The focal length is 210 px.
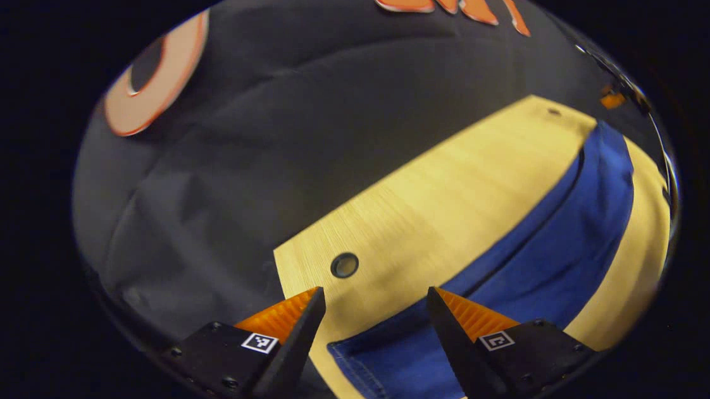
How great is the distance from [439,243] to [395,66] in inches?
14.38

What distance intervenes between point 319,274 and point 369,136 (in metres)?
0.31

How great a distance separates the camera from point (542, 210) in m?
0.21

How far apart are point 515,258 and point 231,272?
0.55 m

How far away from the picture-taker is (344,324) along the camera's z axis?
0.876 feet

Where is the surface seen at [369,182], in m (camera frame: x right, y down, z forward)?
(0.031, -0.043, 0.444)

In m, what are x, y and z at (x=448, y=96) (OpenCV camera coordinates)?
(0.202, -0.266, 0.362)

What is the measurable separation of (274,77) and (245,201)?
26.2 centimetres

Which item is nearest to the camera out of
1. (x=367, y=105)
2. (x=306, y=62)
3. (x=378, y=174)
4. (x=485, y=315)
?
(x=485, y=315)

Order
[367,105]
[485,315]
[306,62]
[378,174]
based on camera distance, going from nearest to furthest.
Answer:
[485,315]
[306,62]
[367,105]
[378,174]

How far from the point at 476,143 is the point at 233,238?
609mm

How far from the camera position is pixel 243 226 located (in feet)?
1.26

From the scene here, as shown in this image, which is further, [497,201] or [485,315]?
[497,201]

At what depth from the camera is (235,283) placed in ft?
1.27

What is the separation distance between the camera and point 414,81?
319 millimetres

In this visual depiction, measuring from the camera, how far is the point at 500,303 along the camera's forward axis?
173mm

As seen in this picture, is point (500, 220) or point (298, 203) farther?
point (298, 203)

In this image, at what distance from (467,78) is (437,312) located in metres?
0.52

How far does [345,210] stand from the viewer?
45.2 centimetres

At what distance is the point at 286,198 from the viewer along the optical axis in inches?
15.76

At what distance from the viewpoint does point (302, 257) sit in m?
0.41

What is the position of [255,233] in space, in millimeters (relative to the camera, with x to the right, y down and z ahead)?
(-223, 84, 410)

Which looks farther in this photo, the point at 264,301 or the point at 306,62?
the point at 264,301
